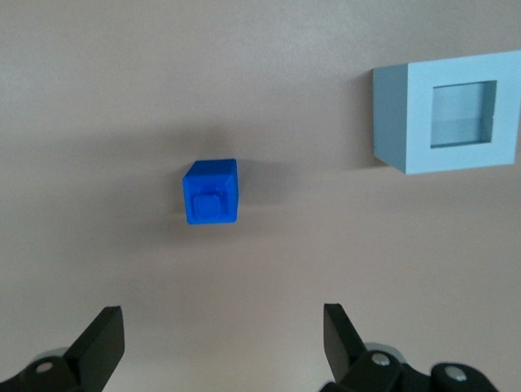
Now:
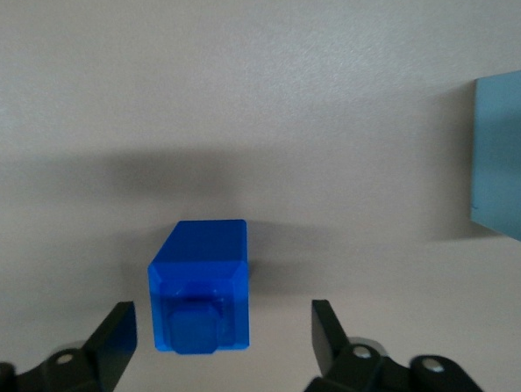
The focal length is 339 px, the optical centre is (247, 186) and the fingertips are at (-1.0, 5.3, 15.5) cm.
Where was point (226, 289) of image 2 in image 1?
[223, 188]
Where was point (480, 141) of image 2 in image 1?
[375, 107]
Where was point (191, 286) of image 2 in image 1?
[205, 187]
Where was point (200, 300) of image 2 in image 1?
[209, 193]
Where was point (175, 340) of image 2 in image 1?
[196, 213]
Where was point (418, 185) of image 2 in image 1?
[340, 135]
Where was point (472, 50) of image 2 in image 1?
[369, 51]
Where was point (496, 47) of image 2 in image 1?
[384, 48]
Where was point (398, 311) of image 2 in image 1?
[330, 213]
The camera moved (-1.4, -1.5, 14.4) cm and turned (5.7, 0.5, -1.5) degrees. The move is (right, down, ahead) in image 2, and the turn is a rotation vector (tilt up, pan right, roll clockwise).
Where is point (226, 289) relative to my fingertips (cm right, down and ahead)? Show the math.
Same point in image 1: (223, 188)
Lens distortion: small
Without the rotation = (223, 188) rotated by (-5.7, -0.5, 1.5) degrees = (219, 221)
Parallax in y = 221 - 289 = -68 px
Pixels from centre = 221 - 186 = 35 px
Depth = (focal length * move down - pixels from centre * move ahead) / parallax = (339 * (-1.5) - 35 * 14.4) / (-68) = (-508.5 - 504) / (-68) = -1012.5 / (-68) = 14.9 cm
Right of the camera = (x - centre x) * depth / focal length = (226 - 247) * 14.9 / 339 = -0.9 cm
Down from the camera = (y - centre y) * depth / focal length = (289 - 186) * 14.9 / 339 = 4.5 cm
Offset = (right, down, depth) - fingertips = (-0.9, 4.5, 14.9) - (-1.0, 5.3, 15.5) = (0.1, -0.8, -0.6) cm
Would the fingertips close on that exact spot? yes
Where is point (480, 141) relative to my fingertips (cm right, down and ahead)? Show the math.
Same point in image 1: (375, 107)
Lens distortion: small
Without the rotation = (375, 107) rotated by (-5.7, -0.5, 1.5) degrees = (371, 145)
Parallax in x = 371 - 480 = -109 px
Pixels from centre = 371 - 247 = 124 px
Depth = (focal length * move right - pixels from centre * move ahead) / parallax = (339 * (-1.4) - 124 * 14.4) / (-109) = (-474.6 - 1785.6) / (-109) = -2260.2 / (-109) = 20.7 cm
Right of the camera ~ 14.4 cm
Down from the camera ~ -2.7 cm
Offset = (right, down, depth) - fingertips = (14.4, -2.7, 20.7) - (-1.0, 5.3, 15.5) = (15.4, -8.0, 5.2) cm
Would the fingertips close on that exact spot? no
